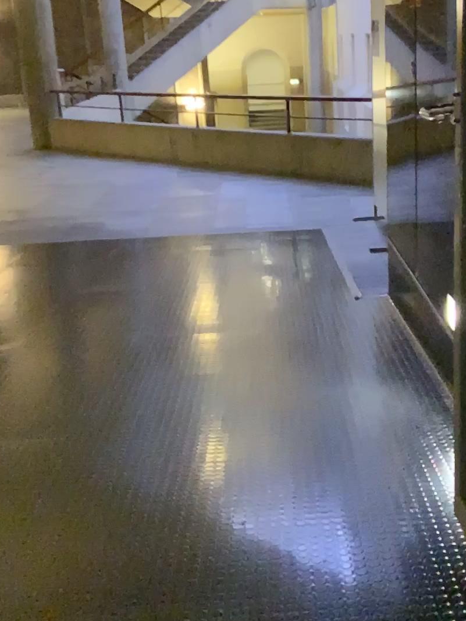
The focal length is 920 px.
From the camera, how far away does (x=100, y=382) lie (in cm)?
386

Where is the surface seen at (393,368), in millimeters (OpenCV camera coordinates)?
(669, 243, 3833)

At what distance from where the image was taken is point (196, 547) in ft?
8.15

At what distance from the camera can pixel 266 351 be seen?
412cm

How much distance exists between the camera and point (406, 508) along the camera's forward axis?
2.62m

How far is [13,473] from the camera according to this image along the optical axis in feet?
10.0

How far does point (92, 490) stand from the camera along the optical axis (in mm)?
2900

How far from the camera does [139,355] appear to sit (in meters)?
4.13

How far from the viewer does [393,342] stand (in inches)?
163

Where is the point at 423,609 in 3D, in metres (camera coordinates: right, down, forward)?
(0.44, 0.68, 2.11)

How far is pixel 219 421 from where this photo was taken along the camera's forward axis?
11.2ft
